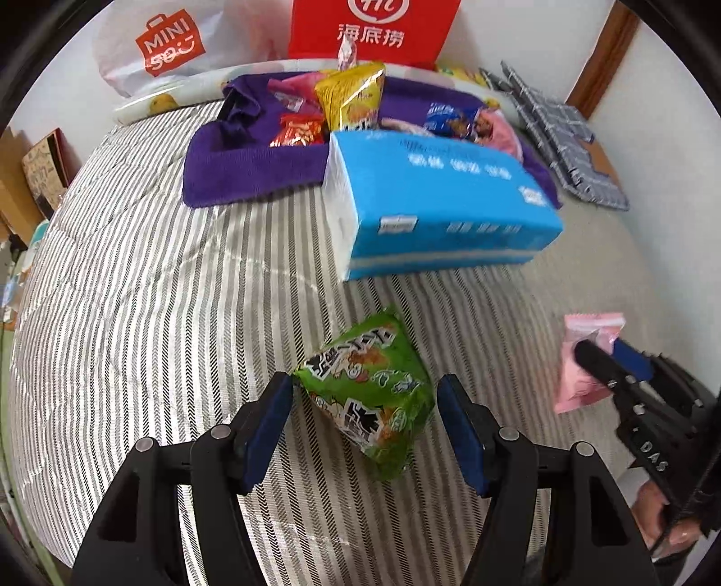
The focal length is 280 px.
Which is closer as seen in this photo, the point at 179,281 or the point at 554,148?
the point at 179,281

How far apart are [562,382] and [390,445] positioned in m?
0.143

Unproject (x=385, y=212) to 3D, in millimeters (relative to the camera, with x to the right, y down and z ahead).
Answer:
(9, -44, 122)

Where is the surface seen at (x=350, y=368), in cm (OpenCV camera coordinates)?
(-0.6, 2.4, 10.9)

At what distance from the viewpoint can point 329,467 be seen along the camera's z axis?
0.120 meters

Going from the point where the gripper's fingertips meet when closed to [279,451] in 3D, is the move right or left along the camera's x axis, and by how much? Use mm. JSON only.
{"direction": "left", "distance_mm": 43}

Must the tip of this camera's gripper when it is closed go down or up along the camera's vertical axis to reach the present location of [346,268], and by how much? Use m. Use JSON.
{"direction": "up", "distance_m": 0.056}

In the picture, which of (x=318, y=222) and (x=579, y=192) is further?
(x=579, y=192)

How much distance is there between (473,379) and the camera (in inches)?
6.05

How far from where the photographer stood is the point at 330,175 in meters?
0.163

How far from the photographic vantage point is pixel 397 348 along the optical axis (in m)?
0.120

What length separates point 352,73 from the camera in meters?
0.165

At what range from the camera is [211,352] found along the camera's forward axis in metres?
0.132

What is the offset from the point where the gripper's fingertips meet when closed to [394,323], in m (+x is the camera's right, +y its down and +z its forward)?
(0.015, -0.026, 0.009)

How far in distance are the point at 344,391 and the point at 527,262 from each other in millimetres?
195

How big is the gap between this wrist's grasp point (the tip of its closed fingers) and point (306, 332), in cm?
4.2

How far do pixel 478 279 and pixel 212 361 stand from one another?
18.2 cm

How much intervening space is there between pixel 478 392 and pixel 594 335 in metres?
0.090

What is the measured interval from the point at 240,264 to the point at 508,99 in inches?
19.70

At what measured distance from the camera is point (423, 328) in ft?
0.532

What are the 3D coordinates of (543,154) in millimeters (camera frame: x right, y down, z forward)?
(285, -246, 328)

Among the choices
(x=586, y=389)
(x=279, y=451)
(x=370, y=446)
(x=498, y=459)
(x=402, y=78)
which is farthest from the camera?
(x=402, y=78)

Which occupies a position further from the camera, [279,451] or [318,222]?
[318,222]

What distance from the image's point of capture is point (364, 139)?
145 millimetres

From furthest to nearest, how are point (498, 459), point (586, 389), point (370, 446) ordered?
point (586, 389) → point (370, 446) → point (498, 459)

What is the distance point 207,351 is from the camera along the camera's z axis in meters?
0.132

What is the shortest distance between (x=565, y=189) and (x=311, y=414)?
437 mm
